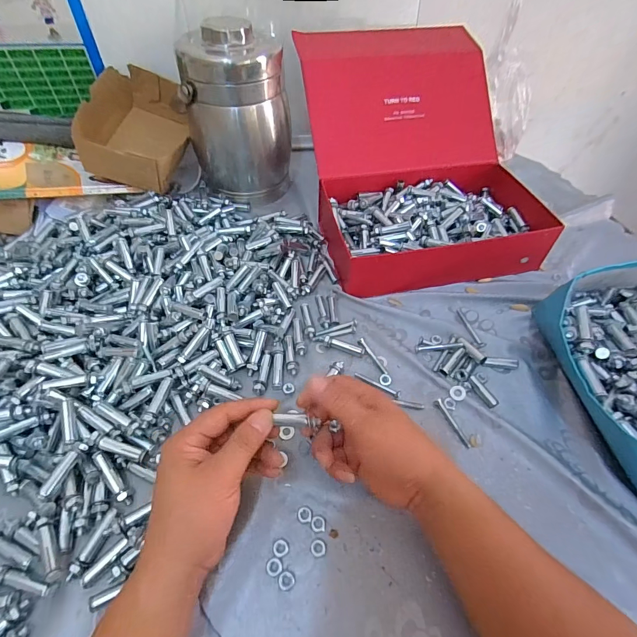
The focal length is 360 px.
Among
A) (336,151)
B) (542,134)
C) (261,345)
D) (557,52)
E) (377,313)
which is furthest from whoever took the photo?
(542,134)

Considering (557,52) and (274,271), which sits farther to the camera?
(557,52)

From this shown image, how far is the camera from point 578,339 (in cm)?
36.1

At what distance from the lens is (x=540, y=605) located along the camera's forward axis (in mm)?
232

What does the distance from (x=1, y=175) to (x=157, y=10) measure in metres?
0.36

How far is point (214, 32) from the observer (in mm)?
465

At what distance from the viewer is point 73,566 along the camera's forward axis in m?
0.29

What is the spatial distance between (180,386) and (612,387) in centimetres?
43.2

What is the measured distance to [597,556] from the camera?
317 millimetres

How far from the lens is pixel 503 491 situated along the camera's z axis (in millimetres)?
349

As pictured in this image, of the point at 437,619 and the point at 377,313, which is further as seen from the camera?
the point at 377,313

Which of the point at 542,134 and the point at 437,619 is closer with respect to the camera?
the point at 437,619

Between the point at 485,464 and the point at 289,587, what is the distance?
0.713ft

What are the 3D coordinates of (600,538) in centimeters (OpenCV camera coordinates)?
(25.3, 19.8, 32.0)

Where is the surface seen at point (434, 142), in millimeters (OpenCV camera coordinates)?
(183, -278, 561)

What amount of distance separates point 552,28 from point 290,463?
1.03m

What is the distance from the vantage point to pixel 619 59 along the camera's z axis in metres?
0.82

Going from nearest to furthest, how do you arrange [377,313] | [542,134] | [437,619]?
1. [437,619]
2. [377,313]
3. [542,134]

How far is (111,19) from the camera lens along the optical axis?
57.3cm

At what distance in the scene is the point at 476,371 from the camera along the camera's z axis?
42.0 cm

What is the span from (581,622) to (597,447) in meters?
0.19

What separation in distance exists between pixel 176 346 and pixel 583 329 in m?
0.44

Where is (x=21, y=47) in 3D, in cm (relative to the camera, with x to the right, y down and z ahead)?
(-47.9, -43.6, 57.5)
